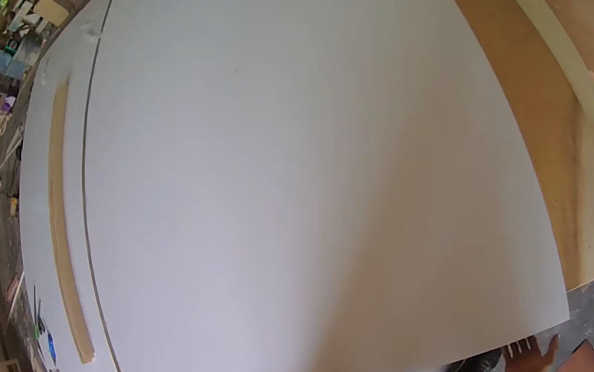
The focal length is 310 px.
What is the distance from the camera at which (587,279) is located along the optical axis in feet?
1.335

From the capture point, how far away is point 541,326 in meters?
0.421

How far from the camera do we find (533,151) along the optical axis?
49.1 cm

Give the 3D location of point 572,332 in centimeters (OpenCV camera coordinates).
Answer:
(82.1, 42.9, 59.7)

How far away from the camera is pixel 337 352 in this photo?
61.4 centimetres

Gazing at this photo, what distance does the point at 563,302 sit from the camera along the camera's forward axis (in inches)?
15.80

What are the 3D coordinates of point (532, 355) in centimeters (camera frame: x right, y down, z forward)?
(46.1, 33.4, 42.7)

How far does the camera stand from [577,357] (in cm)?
56.7

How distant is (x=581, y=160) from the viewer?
440 mm

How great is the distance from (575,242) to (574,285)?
0.088 metres

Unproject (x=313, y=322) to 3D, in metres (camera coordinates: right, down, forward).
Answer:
(0.027, 0.295, 0.642)

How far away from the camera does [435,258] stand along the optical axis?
1.824ft

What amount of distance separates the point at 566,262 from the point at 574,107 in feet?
1.139

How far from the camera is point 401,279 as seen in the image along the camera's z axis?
60.2 centimetres

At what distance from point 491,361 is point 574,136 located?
0.656m
